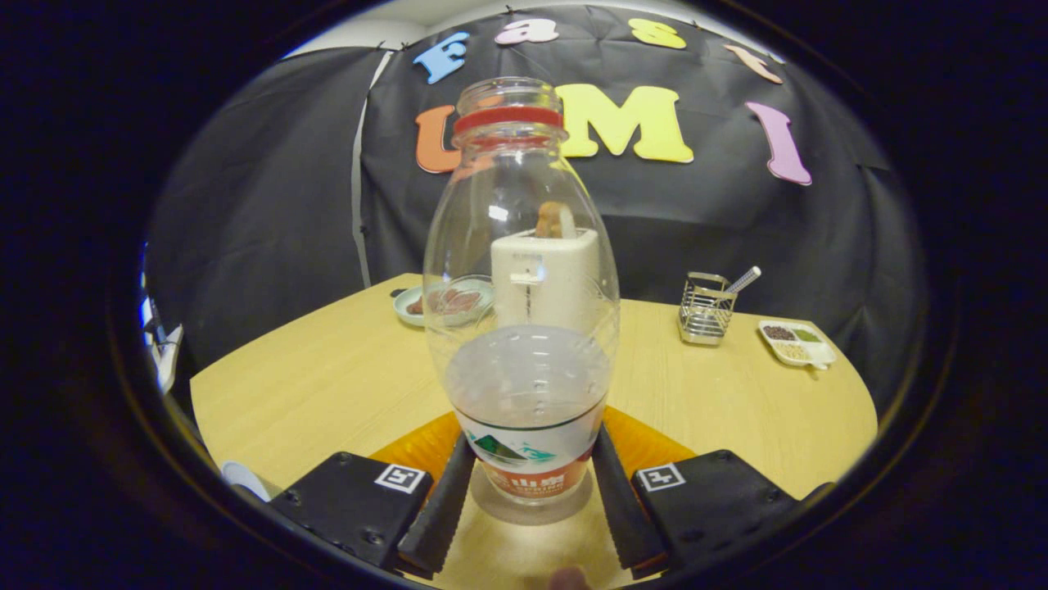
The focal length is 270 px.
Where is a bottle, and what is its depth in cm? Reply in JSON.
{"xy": [518, 267], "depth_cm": 7.0}
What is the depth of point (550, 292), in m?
0.07
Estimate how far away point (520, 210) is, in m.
0.07
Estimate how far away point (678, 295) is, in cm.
57.0
